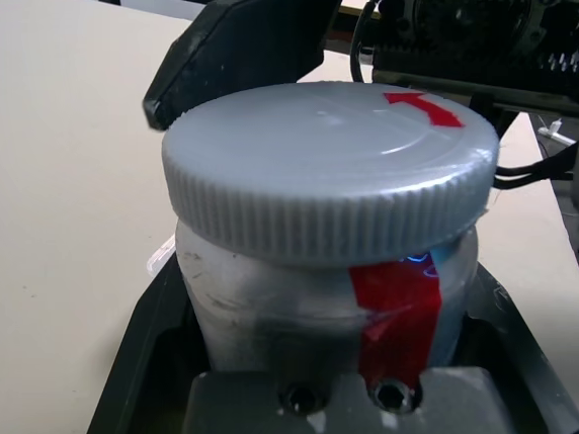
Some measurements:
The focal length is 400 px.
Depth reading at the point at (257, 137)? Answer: 7.2 centimeters.
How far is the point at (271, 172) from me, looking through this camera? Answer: 6.0 centimeters.
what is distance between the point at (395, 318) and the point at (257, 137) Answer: 4.0 centimeters.
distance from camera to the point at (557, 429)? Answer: 6.2 centimeters.
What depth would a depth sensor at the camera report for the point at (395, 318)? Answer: 6.7 centimeters.
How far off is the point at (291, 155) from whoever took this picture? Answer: 6.5 centimeters.
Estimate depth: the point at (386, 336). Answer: 6.8 centimeters.
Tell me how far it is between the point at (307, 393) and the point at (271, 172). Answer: 3.5 centimeters.
